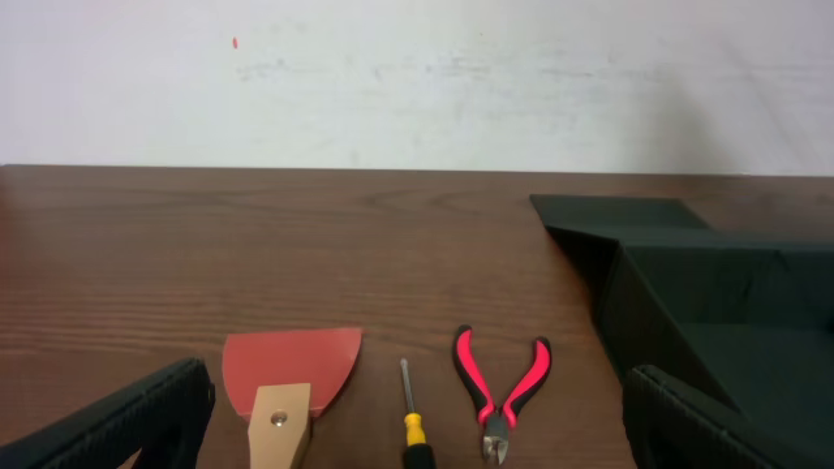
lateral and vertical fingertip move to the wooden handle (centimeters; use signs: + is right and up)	[-9, -14]
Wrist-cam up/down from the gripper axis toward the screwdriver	down
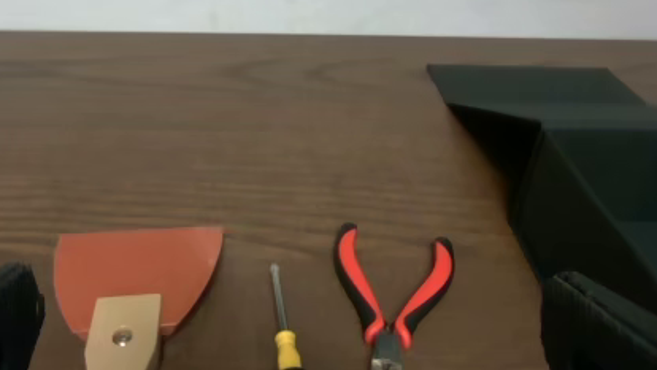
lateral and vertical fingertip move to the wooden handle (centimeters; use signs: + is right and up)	[-9, -14]
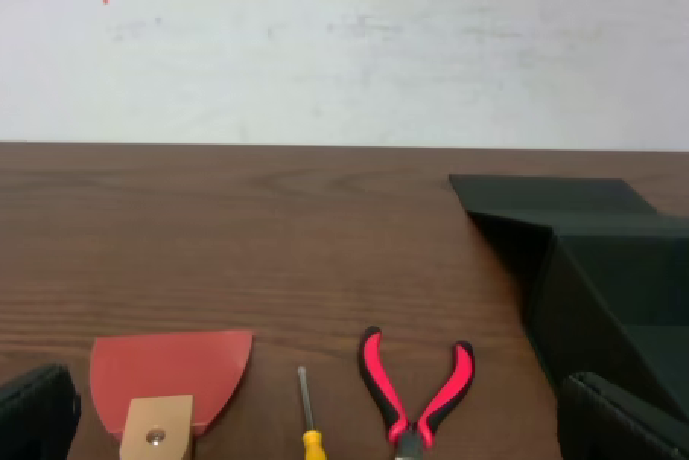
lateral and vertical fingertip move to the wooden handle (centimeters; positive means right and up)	[-9, -14]
